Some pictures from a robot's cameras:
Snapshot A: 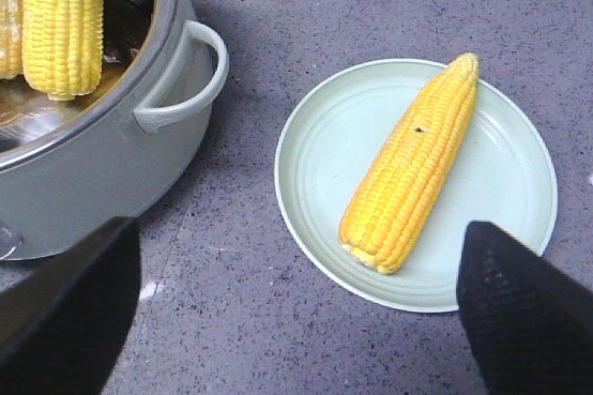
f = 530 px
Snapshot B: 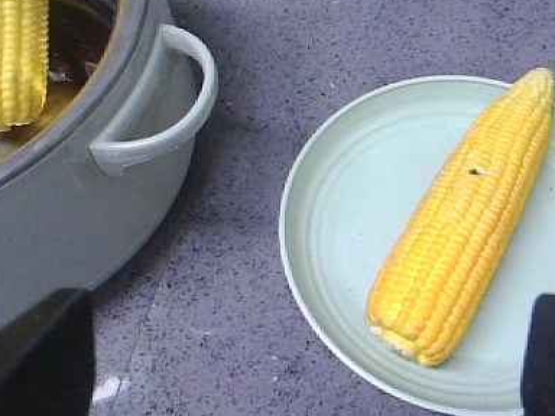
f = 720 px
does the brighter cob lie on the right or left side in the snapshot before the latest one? Right
